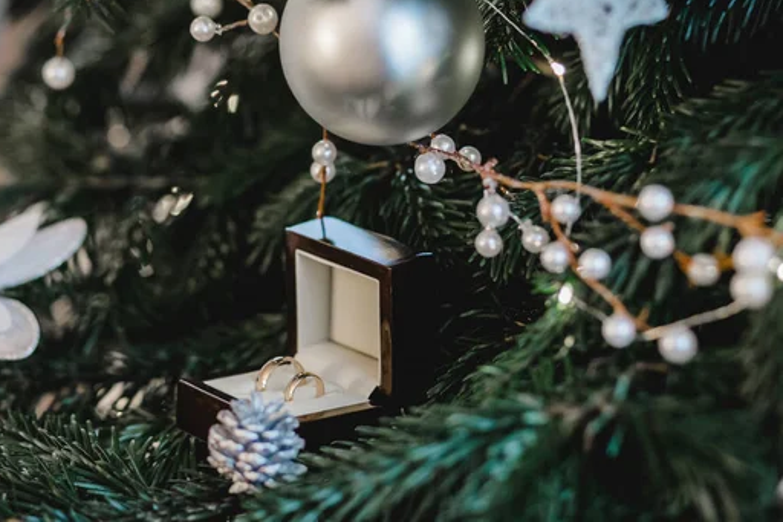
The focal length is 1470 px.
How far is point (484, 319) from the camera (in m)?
0.556
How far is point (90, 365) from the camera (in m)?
0.631
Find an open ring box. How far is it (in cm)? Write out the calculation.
Location: (340, 334)
Edge pixels: (202, 438), (428, 254)
Size in pixels = sqrt((428 - 202)**2 + (438 - 254)**2) = 291 px
Physical size ~ 10.9 cm
Distance from the camera = focal length * physical size / size in pixels = 1470 * 10.9 / 291 = 55.1 cm
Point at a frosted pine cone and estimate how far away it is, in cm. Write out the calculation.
Location: (256, 444)
Edge pixels: (237, 401), (272, 486)
Size in pixels = sqrt((272 - 237)**2 + (486 - 401)**2) = 92 px
Physical size ~ 3.1 cm
Distance from the camera = focal length * physical size / size in pixels = 1470 * 3.1 / 92 = 49.5 cm
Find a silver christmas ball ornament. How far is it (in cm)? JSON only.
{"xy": [383, 45], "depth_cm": 49.0}
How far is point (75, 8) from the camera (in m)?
0.613
